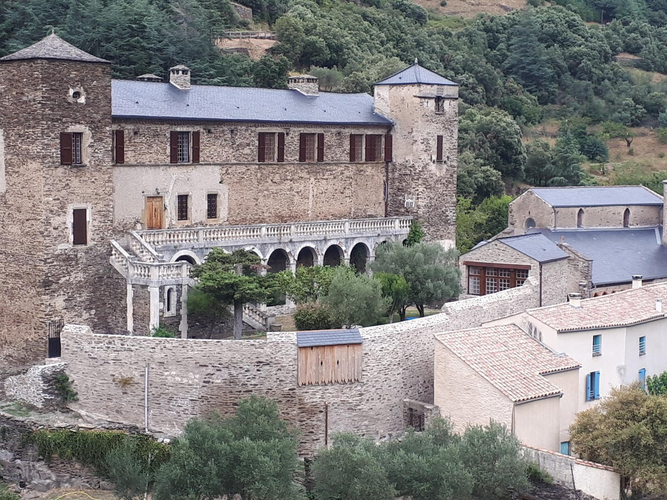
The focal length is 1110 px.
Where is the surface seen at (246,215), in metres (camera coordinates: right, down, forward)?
(-3.63, -1.43, 46.22)

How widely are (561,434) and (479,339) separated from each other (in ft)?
12.3

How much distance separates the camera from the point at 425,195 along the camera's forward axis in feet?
166

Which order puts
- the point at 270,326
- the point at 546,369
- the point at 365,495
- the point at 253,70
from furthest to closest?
the point at 253,70, the point at 270,326, the point at 546,369, the point at 365,495

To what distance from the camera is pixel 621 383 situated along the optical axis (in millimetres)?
36500

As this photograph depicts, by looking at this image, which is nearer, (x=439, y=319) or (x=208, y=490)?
(x=208, y=490)

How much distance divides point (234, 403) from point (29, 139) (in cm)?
1210

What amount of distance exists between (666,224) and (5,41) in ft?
131

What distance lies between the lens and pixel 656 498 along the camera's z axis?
31234 millimetres

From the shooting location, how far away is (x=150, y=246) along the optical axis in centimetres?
4006

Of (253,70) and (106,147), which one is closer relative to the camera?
(106,147)

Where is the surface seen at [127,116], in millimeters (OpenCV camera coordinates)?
(-7609, -4919, 40938)

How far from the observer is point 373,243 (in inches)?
1911

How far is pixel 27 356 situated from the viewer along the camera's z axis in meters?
37.9

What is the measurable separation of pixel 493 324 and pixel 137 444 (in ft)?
41.3

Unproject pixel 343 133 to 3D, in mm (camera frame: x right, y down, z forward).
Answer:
(433, -5211, 49344)

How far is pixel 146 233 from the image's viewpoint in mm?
40531

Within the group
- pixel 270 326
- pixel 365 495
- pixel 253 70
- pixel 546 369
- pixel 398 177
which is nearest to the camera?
pixel 365 495

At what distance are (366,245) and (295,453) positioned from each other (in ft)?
62.6

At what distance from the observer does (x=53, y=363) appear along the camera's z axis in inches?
1382

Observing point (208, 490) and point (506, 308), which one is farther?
point (506, 308)

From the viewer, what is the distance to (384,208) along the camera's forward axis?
5169cm

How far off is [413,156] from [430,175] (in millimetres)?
1194
